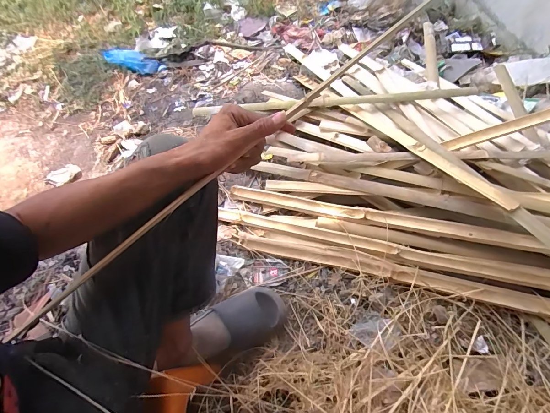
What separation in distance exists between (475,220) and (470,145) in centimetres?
21.7

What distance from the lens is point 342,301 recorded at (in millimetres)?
730

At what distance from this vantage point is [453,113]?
91.8 centimetres

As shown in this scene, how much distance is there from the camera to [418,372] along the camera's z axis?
0.61 m

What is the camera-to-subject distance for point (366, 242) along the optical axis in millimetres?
754

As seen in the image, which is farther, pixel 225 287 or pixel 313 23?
pixel 313 23

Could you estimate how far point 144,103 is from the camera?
1149 millimetres

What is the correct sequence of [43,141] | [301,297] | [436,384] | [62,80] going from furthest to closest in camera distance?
[62,80] > [43,141] > [301,297] > [436,384]

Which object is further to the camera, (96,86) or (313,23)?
(313,23)

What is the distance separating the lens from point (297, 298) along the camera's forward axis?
760 mm

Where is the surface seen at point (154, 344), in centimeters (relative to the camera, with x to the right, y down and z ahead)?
(-18.6, 21.3, 46.0)

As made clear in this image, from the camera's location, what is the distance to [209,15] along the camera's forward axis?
54.38 inches

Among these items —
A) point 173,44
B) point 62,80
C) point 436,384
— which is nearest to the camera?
point 436,384

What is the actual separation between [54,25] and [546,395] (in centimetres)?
210.6

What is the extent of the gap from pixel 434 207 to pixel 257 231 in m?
0.46

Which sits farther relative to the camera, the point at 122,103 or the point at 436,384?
the point at 122,103

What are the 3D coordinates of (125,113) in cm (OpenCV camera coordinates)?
(-56.5, -34.9, 112.2)

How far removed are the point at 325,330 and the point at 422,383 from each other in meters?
0.21

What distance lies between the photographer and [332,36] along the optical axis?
51.33 inches

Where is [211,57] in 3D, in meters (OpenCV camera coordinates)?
(-0.272, -0.632, 1.268)

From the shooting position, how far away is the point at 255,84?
47.03 inches

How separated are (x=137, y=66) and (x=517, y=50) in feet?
4.83

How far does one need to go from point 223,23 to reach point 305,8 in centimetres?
39.3
